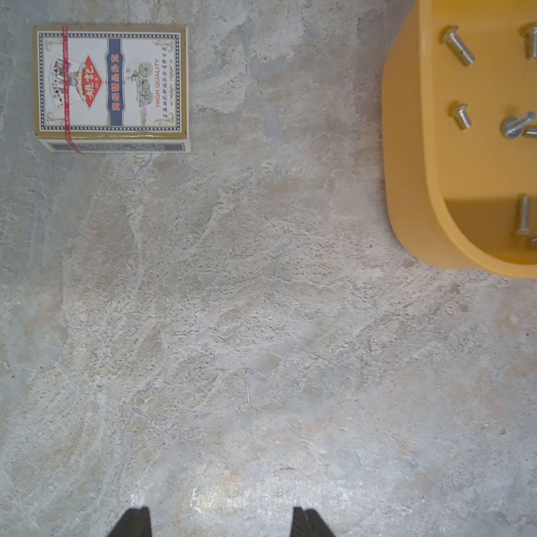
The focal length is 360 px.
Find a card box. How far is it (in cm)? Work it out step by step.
Position in the image: (111, 85)
Opposite edges: (35, 88), (187, 88)
Apparent span = 187 − 35 = 152 px
Actual span ≈ 8.5 cm
Distance from the camera = focal length × actual span / apparent span = 360 × 8.5 / 152 = 20.1 cm
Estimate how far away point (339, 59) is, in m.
0.220
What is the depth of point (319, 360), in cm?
22.7
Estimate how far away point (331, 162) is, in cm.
22.2
